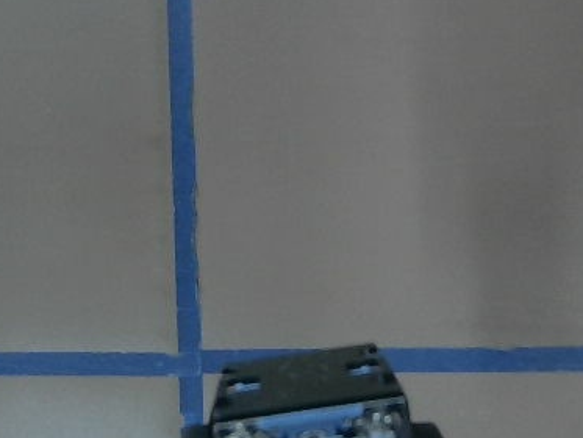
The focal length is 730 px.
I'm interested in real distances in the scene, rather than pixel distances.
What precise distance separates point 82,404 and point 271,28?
0.564 feet

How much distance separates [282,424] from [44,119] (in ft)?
0.693

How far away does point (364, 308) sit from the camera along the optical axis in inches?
11.47

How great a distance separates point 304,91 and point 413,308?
0.316 feet

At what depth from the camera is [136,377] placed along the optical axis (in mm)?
296

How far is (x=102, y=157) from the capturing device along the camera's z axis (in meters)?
0.293

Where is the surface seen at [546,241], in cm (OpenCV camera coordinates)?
(9.9, 0.9, 28.7)

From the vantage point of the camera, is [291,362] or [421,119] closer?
[291,362]

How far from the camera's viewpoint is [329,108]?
288 millimetres

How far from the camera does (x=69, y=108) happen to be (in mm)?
293

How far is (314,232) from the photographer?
29.1 cm

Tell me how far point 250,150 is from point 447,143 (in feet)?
0.254

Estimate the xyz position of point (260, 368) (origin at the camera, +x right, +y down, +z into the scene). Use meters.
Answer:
(-0.006, 0.030, 0.147)

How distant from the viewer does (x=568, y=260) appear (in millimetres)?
287

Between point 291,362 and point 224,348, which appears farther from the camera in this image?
point 224,348

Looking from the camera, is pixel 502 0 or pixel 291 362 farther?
pixel 502 0

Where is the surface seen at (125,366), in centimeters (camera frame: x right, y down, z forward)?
(-6.8, 6.1, 29.6)

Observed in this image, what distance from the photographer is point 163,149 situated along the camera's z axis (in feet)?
0.958

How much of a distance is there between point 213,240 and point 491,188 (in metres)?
0.111

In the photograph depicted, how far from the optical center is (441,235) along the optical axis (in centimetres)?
28.9

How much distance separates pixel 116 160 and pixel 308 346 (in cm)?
10.8
